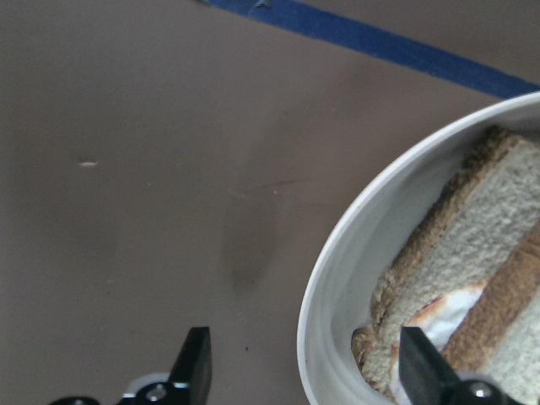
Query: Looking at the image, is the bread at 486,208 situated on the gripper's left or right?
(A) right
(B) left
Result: A
